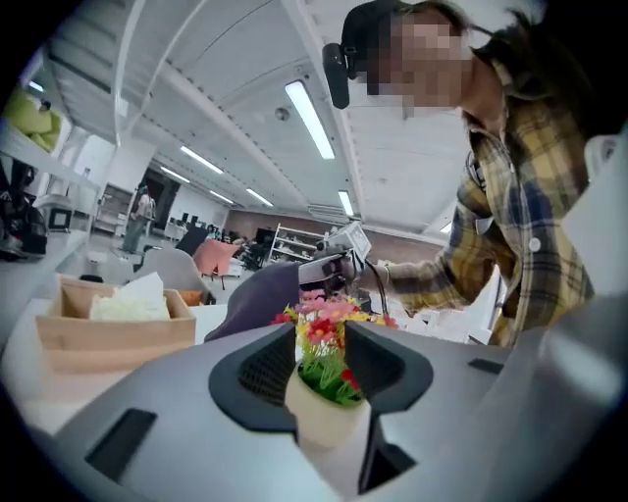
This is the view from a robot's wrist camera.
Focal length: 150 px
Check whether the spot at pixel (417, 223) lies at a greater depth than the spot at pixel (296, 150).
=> Yes
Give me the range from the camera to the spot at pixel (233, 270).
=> 3.47 meters
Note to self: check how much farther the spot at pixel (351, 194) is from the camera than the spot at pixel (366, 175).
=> 0.95 meters
